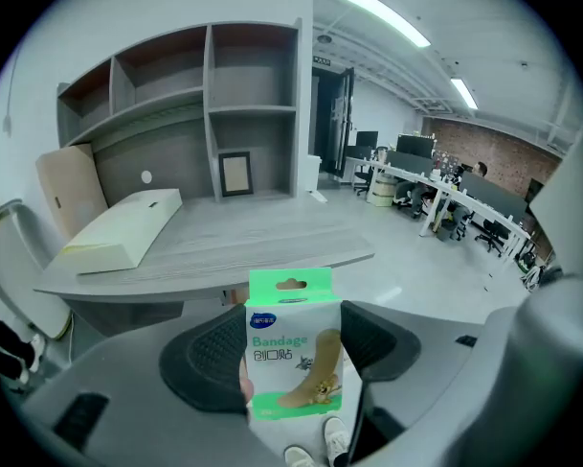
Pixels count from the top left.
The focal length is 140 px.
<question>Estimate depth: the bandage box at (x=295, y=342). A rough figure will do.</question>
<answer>That's 3 inches.</answer>
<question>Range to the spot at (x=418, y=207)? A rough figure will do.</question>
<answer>Around 80 inches.</answer>
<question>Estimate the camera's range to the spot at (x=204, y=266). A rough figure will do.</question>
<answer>Somewhere near 8 inches.</answer>
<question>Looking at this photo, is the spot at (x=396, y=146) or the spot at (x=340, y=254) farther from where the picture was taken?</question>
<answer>The spot at (x=396, y=146) is the farther one.</answer>
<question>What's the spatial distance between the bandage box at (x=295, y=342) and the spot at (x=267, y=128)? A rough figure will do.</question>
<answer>The distance is about 23 inches.</answer>
